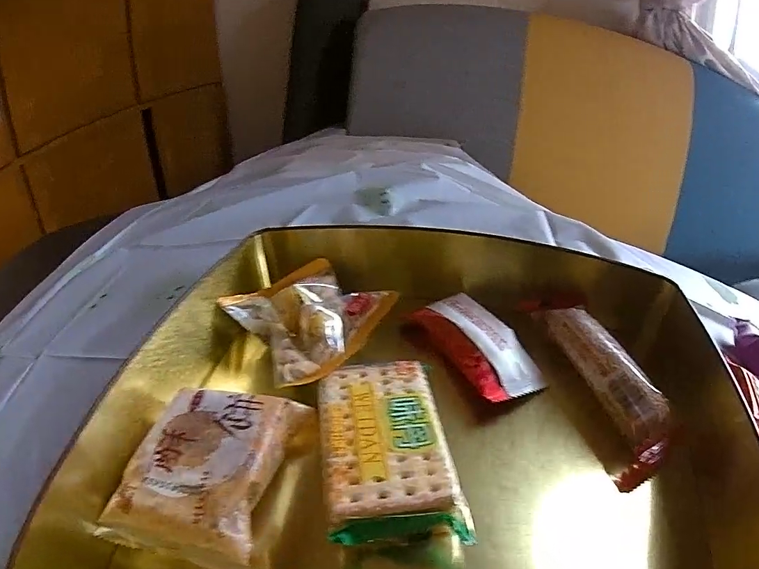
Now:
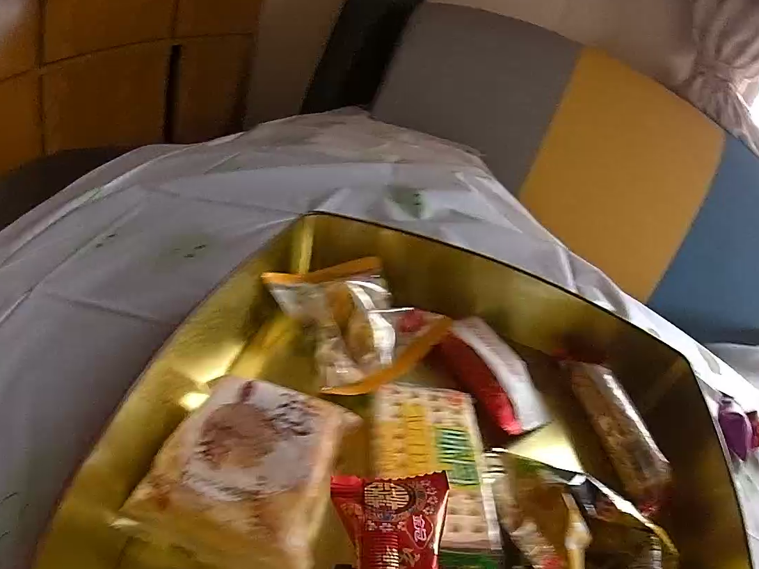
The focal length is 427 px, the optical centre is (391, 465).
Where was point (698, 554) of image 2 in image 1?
[721, 488]
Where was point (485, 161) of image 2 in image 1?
[465, 149]
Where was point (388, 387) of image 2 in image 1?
[338, 373]
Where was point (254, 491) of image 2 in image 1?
[199, 485]
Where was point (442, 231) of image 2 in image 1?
[406, 220]
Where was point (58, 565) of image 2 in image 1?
[38, 565]
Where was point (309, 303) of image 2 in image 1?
[264, 313]
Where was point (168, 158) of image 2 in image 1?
[152, 215]
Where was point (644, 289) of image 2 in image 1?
[657, 242]
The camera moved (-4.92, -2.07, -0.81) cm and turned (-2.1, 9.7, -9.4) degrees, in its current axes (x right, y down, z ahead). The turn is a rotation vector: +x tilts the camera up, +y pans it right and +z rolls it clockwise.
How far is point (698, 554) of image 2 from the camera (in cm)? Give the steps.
Match in image 1: (721, 488)
Lens distortion: too large to triangulate
Depth by eye ≈ 19.1 cm
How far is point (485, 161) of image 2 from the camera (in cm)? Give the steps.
Match in image 1: (465, 149)
Lens distortion: too large to triangulate
Depth by eye ≈ 71.7 cm
